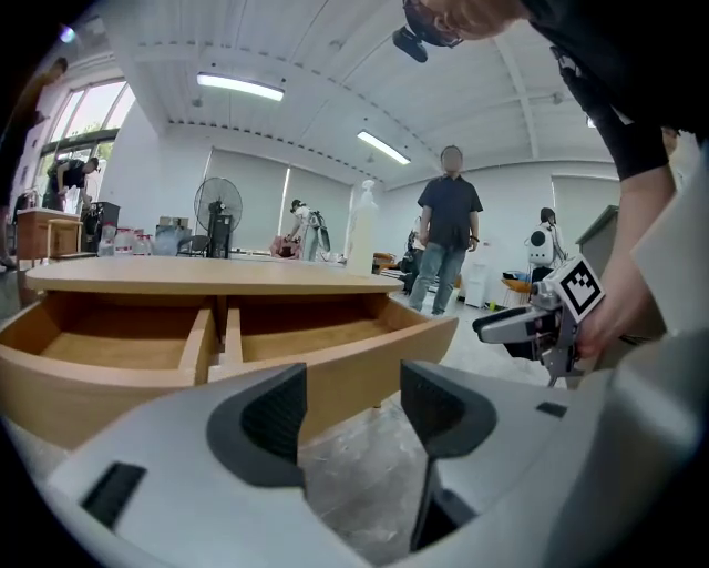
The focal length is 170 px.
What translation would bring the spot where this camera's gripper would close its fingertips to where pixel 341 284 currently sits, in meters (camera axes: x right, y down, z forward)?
(-0.031, -0.052, 0.173)

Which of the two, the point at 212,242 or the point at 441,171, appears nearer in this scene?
the point at 212,242

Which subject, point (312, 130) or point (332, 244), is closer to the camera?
point (312, 130)

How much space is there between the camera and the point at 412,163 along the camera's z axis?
313.7 centimetres

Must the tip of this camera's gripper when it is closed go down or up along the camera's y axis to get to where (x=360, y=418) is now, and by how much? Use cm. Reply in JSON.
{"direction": "down", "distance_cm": 38.2}

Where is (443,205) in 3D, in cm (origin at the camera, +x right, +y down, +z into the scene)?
(69.7, -61.3, 115.7)

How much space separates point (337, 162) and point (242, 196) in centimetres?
235.0

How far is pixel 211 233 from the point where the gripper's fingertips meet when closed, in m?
3.128

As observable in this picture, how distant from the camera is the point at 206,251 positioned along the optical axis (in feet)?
7.079

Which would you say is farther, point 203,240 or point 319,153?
point 319,153

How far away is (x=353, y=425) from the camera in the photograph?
42.4cm

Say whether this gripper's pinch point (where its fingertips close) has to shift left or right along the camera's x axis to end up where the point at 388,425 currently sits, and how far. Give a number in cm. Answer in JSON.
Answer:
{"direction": "right", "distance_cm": 9.6}

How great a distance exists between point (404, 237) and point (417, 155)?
1864 mm

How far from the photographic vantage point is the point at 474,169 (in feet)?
7.942

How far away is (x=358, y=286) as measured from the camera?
0.301 m

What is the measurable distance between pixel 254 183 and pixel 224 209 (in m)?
1.508

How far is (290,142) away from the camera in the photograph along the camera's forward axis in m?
2.751

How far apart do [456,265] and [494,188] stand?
248.2 centimetres

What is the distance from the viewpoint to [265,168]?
2.888 metres

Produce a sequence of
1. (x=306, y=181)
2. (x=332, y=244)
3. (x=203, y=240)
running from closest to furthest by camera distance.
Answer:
(x=203, y=240) < (x=306, y=181) < (x=332, y=244)

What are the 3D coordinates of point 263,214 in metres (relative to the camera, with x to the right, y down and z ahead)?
(-1.945, -1.459, 3.129)

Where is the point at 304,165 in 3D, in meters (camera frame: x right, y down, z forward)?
(-1.148, -2.653, 3.221)

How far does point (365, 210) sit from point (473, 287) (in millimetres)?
2769

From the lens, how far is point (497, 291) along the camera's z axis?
7.541 ft

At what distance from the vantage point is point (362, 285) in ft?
1.016

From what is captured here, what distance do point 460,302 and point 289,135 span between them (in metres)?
4.550

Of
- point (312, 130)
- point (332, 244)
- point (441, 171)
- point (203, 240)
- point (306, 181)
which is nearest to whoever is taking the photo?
point (203, 240)
